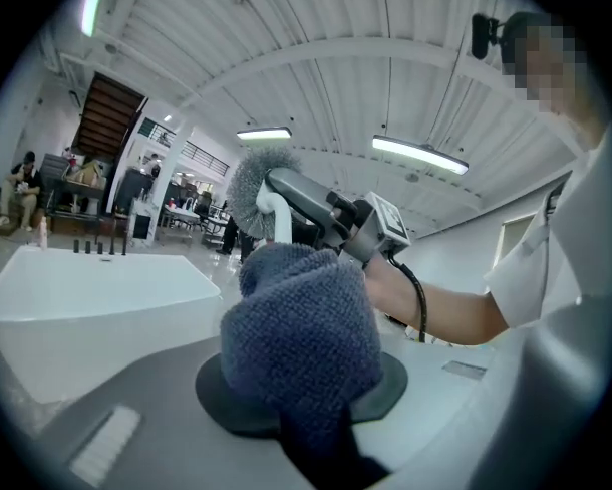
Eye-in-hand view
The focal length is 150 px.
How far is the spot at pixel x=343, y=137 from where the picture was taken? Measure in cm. It's about 210.1 centimeters away.
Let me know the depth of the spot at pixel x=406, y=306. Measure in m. It's roughly 0.165 meters from the lens.
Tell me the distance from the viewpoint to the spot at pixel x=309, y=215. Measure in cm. Estimated at 16.1 centimeters.
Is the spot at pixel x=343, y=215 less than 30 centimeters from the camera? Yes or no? Yes
